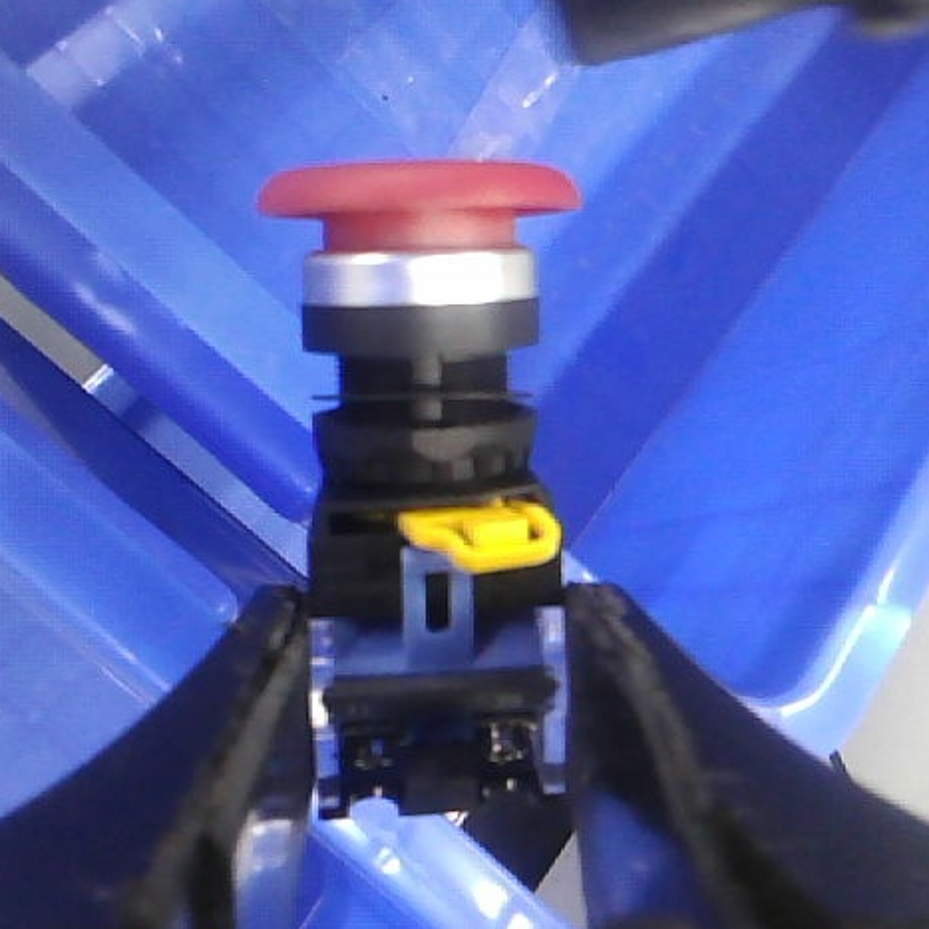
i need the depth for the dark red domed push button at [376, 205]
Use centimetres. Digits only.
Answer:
10.7
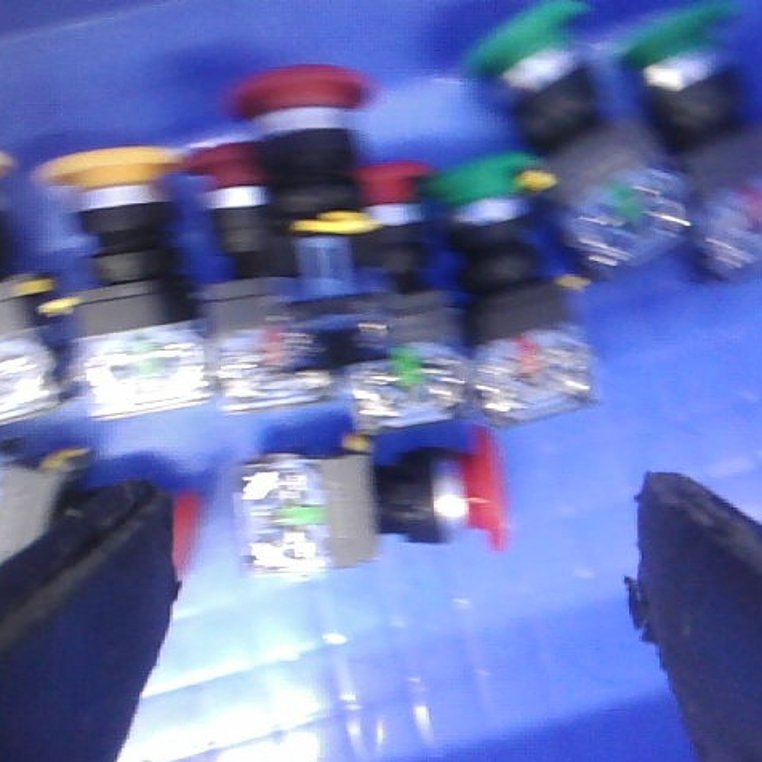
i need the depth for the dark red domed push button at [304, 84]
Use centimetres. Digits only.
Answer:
20.2
